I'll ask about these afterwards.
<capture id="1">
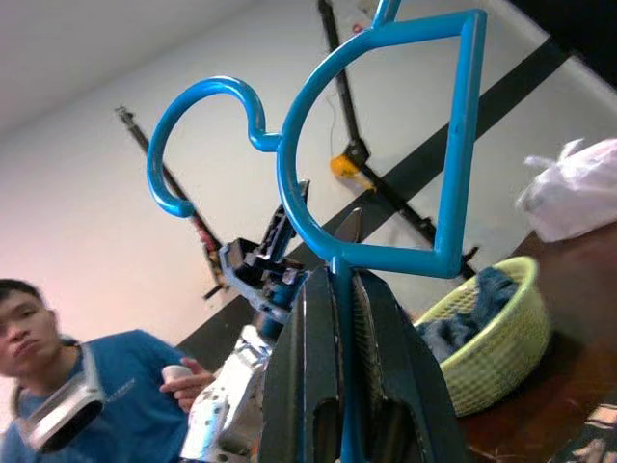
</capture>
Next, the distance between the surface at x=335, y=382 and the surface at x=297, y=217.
5.6 cm
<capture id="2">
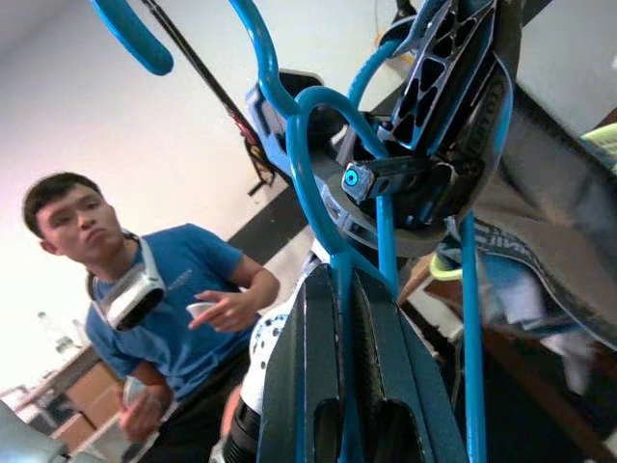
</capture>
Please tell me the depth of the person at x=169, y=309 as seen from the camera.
100.6 cm
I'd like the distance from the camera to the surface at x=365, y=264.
10.0 cm
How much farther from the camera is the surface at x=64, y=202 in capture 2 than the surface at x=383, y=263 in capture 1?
80.6 cm
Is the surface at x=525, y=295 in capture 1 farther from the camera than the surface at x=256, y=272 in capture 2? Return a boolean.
false
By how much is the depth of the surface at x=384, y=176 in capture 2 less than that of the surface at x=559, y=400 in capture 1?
30.2 cm
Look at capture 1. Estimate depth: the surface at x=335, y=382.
6.6 cm
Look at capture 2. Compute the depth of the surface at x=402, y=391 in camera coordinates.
6.5 cm
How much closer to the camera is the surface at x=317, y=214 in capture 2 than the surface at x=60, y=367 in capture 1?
84.4 cm
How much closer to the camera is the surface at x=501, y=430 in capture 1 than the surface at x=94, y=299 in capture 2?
57.4 cm
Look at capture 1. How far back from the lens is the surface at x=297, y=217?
11.3 cm
